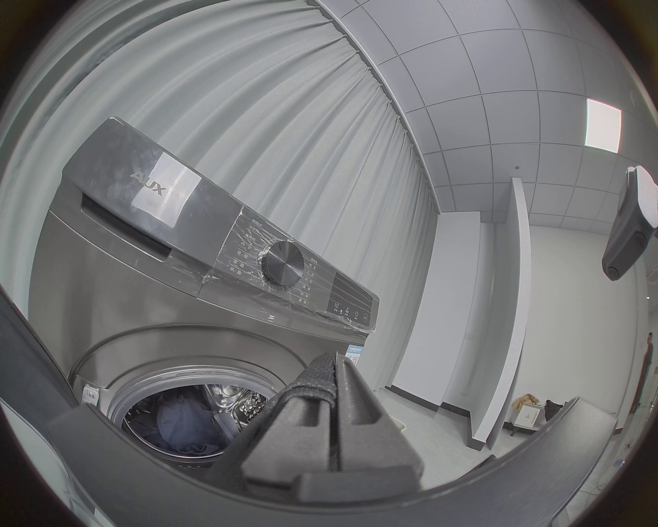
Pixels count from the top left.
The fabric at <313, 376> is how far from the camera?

0.063 m

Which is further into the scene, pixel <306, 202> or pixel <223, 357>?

Pixel <306, 202>

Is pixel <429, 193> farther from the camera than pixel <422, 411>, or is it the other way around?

Pixel <429, 193>

